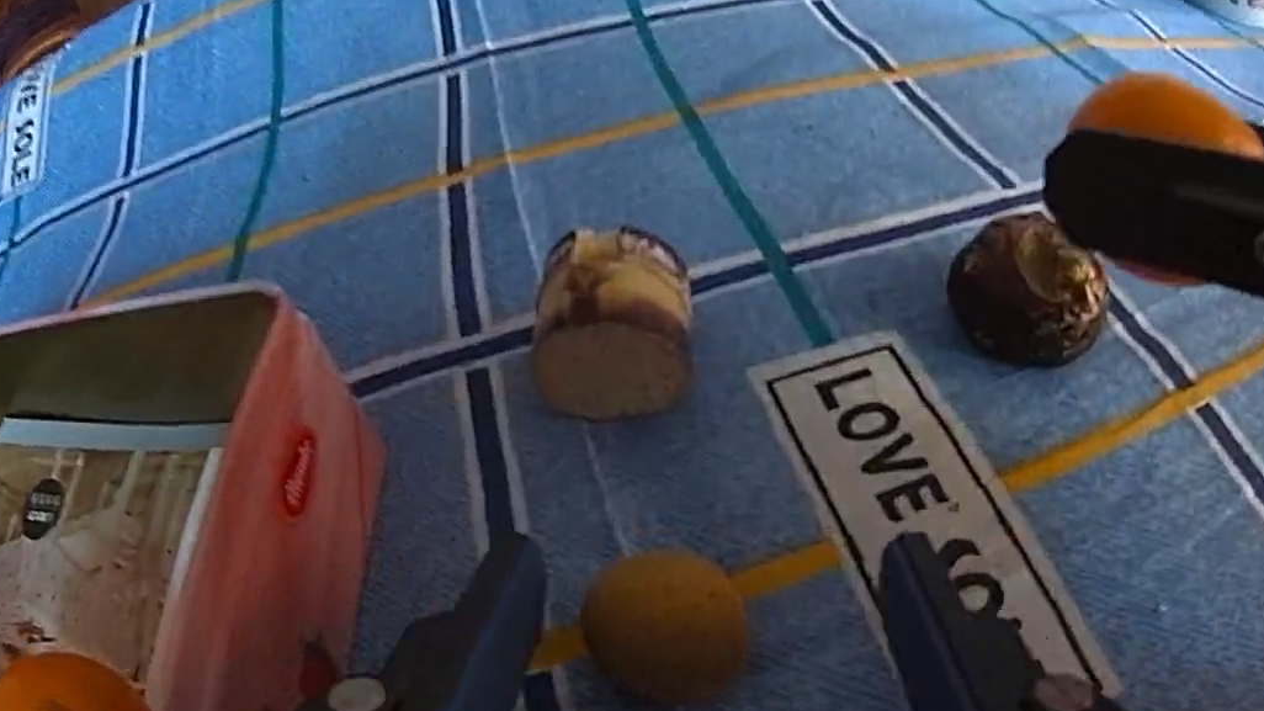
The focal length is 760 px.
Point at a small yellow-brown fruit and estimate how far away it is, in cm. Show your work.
Location: (664, 626)
Edges: (578, 627), (747, 627)
Size in the image = 747 - 578 = 169 px
Physical size ≈ 2.7 cm
Distance from the camera = focal length · physical size / size in the image = 760 · 2.7 / 169 = 12.1 cm
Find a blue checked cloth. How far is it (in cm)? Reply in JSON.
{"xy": [978, 35], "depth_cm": 27.7}
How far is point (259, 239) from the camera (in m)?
0.21
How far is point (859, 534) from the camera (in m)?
0.14
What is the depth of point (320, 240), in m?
0.21
